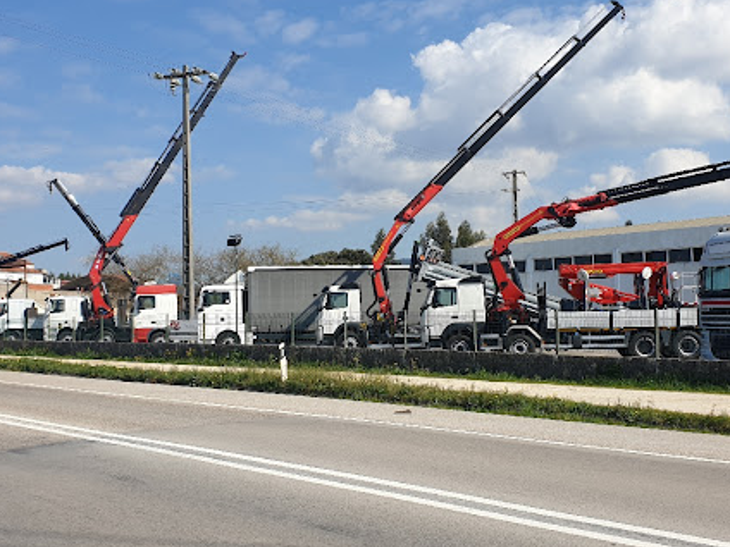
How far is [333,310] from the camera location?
104 feet

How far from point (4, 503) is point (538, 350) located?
2018 cm

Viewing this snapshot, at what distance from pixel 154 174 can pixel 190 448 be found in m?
33.9

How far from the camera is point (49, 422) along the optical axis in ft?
42.7

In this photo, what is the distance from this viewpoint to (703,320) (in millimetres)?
20747

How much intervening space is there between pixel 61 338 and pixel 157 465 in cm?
3526

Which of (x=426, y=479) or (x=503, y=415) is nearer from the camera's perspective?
(x=426, y=479)

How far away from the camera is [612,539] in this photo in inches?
240

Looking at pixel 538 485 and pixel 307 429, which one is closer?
pixel 538 485

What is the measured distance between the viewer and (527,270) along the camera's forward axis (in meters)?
60.5

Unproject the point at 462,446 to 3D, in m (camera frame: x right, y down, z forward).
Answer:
(1.18, 2.10, 10.43)

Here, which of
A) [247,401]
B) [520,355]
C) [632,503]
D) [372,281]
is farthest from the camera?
[372,281]

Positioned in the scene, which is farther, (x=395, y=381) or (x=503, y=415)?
(x=395, y=381)

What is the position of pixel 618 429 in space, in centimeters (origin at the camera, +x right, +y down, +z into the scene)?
(353, 217, 1195)

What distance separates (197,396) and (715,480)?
1121 cm

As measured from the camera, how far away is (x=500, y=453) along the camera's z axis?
9.91 m

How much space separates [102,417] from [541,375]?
9.45 meters

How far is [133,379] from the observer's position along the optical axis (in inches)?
856

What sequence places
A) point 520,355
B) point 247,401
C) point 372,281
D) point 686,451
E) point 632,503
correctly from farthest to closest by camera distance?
point 372,281 → point 520,355 → point 247,401 → point 686,451 → point 632,503

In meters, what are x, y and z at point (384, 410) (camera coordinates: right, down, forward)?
(0.33, 2.30, 14.46)

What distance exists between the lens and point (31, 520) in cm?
697

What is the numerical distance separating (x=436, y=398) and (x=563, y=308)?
16.0 meters

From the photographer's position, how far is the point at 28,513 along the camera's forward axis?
7199mm
